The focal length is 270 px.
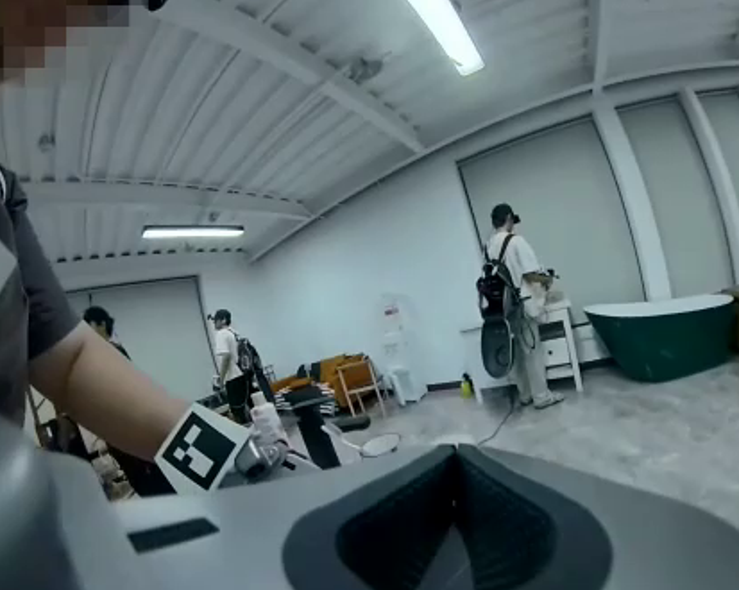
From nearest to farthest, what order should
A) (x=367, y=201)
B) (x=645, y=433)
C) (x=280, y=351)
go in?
(x=645, y=433) → (x=367, y=201) → (x=280, y=351)

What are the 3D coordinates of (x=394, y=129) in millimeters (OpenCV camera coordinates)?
(156, -1525, 2331)

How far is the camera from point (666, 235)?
1498mm

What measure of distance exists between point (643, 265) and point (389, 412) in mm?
3049

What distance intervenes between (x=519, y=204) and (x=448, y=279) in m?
1.131

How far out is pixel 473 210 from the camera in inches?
108.86

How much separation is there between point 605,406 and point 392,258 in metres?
2.728

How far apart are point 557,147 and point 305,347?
174.18 inches

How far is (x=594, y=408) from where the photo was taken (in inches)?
53.19

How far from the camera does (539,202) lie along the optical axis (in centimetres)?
230.6

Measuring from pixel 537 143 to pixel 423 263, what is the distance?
1836mm

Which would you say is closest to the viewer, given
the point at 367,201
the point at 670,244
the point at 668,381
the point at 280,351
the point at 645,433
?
the point at 645,433

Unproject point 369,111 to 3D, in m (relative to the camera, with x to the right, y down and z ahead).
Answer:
(-0.075, -1.482, 2.042)

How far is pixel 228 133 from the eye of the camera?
7.147 feet

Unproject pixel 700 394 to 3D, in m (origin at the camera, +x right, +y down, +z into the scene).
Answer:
(2.032, 0.628, 0.803)

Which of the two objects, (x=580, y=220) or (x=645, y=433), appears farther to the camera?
(x=580, y=220)

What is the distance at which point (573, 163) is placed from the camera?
2048 millimetres

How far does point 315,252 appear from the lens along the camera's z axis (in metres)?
4.165

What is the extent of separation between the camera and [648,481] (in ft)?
1.979

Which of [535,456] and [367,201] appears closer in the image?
[535,456]

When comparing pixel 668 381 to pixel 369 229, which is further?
pixel 369 229

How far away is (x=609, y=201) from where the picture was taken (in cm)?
186.0

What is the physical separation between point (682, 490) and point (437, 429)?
5.893 ft
